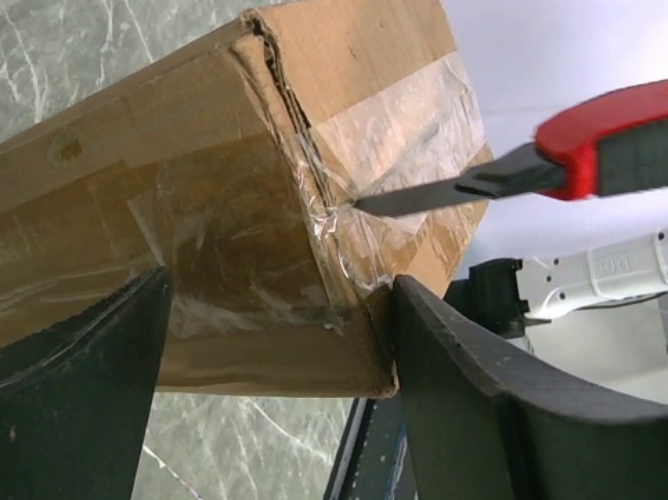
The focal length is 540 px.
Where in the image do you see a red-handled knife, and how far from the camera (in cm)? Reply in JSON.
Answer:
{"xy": [632, 134], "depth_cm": 11.0}

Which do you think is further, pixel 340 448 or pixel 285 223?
pixel 340 448

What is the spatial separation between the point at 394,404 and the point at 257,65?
1.776ft

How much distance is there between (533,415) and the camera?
0.199 feet

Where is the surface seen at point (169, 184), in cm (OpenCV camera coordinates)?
(-4.1, -1.6, 13.2)

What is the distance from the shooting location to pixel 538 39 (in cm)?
71.9

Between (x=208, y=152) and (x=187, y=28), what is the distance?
13.55 inches

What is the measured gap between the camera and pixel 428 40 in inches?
8.67

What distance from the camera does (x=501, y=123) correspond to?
819 mm

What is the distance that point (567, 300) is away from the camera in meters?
0.570

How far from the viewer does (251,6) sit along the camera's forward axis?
50.1 centimetres

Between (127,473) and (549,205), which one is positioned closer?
(127,473)

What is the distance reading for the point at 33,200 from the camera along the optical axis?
6.15 inches

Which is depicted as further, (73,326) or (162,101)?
(162,101)

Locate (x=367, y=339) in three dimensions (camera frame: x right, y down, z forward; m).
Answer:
(0.008, 0.021, 0.131)

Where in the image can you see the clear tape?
[397, 149]

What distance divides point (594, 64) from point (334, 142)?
0.720 metres

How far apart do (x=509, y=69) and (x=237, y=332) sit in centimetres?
72.3

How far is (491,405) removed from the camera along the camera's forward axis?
2.78 inches
